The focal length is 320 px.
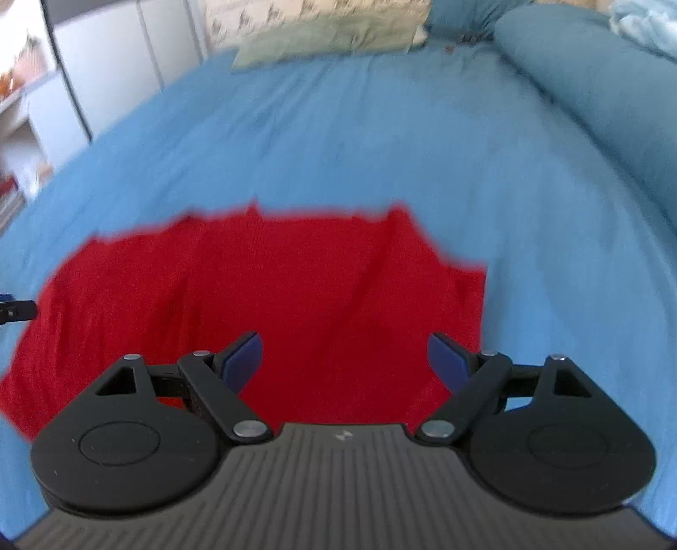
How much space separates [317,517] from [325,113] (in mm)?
515

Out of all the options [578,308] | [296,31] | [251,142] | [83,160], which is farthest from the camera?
[296,31]

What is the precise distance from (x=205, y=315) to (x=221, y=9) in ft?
4.95

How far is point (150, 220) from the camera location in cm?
32.9

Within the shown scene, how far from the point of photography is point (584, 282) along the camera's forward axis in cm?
19.2

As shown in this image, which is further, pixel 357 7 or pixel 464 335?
pixel 357 7

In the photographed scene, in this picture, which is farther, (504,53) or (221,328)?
(504,53)

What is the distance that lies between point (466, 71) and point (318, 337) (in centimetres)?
67.5

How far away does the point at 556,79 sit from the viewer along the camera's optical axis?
0.39m

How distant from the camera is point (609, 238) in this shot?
8.24 inches

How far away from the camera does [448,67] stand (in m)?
0.59

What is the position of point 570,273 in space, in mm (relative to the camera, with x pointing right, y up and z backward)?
(180, 0, -200)

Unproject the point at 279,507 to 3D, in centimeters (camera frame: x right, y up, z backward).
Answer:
(-0.9, -3.6, -3.9)

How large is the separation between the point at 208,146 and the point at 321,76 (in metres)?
0.35

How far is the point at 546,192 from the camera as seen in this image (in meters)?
0.26

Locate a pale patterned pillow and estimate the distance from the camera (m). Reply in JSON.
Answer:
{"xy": [310, 7], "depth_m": 0.946}

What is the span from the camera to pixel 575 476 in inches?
1.41

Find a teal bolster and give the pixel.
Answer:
[596, 96]

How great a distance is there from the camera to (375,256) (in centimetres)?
23.8

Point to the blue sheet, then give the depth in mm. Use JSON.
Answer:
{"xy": [360, 138], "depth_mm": 382}
